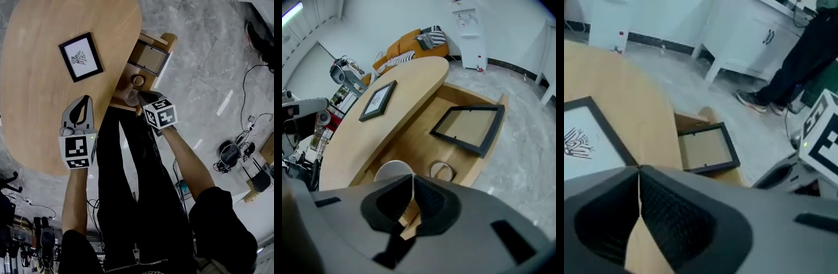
point (639, 160) or point (606, 159) nearer to camera point (606, 159)
Which one's nearer, point (726, 195) or point (769, 70)? point (726, 195)
Need depth of point (565, 145) from the camera. I need it in inches. Digits only. 7.4
Estimate the distance between the camera and point (745, 51). I need it in inches. Digits only. 53.5
Is point (642, 130) less than 20 inches out from the lens? (Y/N) Y
How far does point (639, 160) sit from point (606, 159)? I need it in inches. Digits only. 2.0
